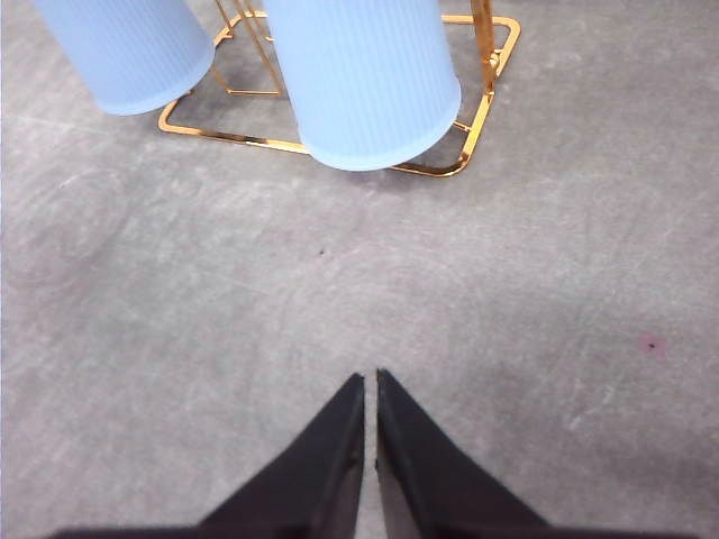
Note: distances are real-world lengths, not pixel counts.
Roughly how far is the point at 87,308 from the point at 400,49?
0.733ft

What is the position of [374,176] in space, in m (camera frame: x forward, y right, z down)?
(0.285, 0.003, -0.051)

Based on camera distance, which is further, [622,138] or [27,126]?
[27,126]

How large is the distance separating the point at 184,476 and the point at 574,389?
17.0cm

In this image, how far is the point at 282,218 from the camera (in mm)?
287

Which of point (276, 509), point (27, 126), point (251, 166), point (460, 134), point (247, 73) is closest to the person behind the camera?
point (276, 509)

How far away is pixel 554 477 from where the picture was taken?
0.188 meters

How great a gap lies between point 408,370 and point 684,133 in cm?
17.7

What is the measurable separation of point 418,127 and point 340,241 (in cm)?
7.5

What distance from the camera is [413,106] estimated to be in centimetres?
21.8

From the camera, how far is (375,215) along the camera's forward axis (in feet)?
0.890

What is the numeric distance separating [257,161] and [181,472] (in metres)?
0.182

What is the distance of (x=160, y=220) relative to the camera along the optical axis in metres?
0.313

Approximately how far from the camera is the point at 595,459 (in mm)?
188

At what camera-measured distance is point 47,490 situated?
9.40 inches

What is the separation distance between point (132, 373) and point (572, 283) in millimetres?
218

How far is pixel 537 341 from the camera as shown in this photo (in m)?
0.215

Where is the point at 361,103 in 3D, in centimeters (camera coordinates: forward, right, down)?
(21.1, -0.3, -6.8)

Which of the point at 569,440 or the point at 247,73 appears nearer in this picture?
the point at 569,440

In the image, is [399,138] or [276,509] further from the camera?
[399,138]

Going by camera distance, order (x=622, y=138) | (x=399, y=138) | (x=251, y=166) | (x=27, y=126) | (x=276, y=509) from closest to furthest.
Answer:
(x=276, y=509)
(x=399, y=138)
(x=622, y=138)
(x=251, y=166)
(x=27, y=126)

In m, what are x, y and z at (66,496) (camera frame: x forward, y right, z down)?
(0.234, -0.139, 0.105)

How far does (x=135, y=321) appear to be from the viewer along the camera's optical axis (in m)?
0.277
